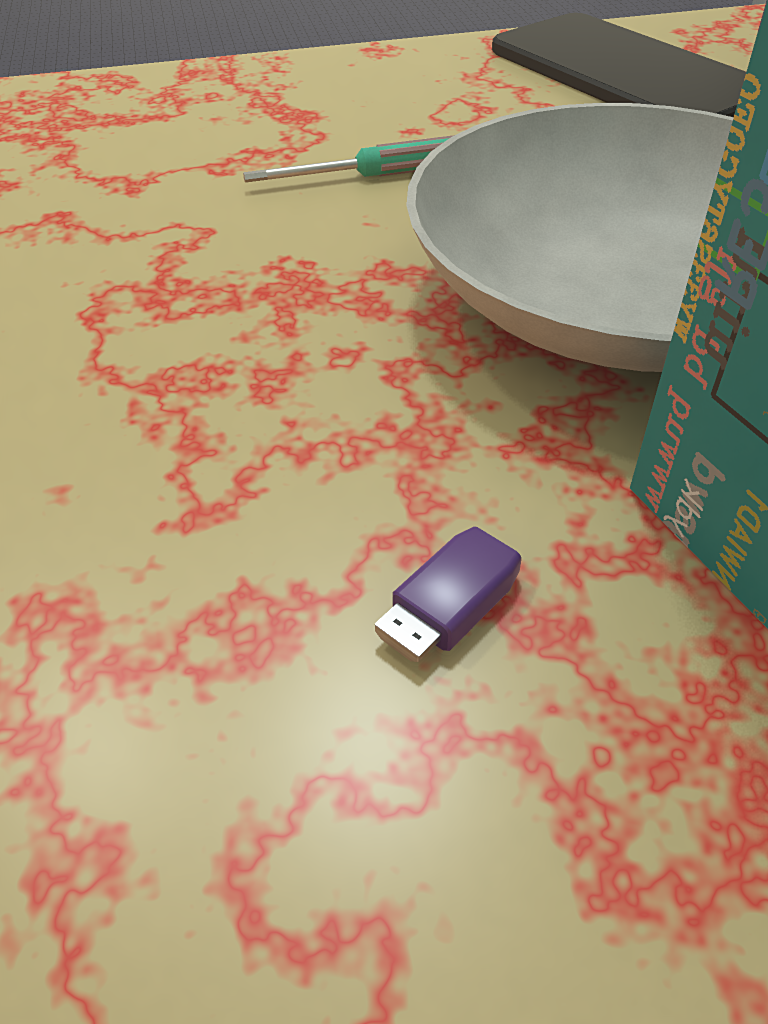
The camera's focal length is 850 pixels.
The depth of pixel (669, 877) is 17.3 cm.
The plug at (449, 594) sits 21.0 cm from the camera.
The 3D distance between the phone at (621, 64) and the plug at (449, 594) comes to 36.8 cm.
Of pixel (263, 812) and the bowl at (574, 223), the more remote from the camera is the bowl at (574, 223).
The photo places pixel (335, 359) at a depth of 29.2 cm.
